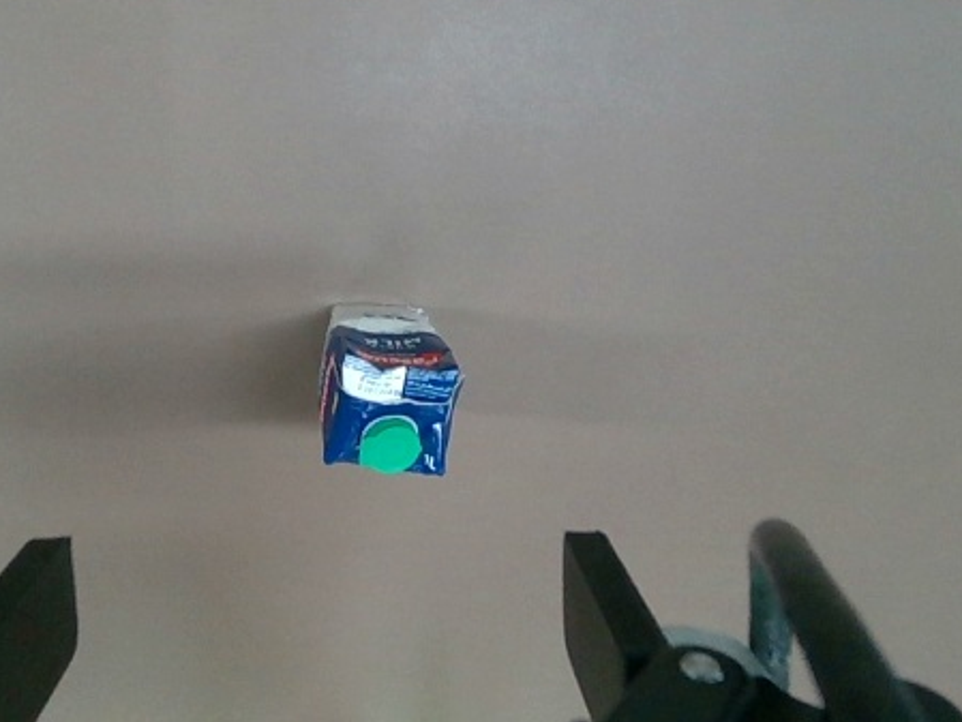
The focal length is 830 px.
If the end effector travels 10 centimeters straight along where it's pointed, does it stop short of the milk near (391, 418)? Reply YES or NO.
YES.
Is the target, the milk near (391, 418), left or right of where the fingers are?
With the gripper as reference, the milk near (391, 418) sits to the right.
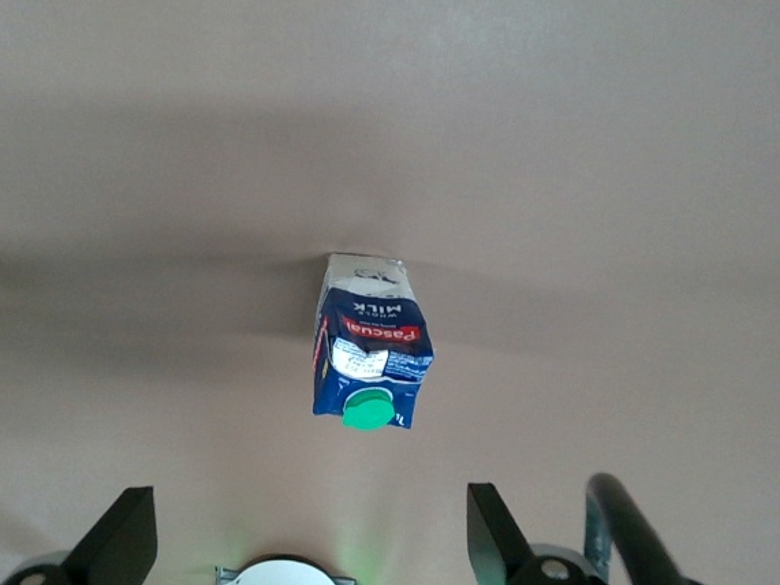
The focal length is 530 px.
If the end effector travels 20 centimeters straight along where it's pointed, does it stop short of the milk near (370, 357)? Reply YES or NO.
NO.
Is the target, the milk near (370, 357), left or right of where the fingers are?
With the gripper as reference, the milk near (370, 357) sits to the right.
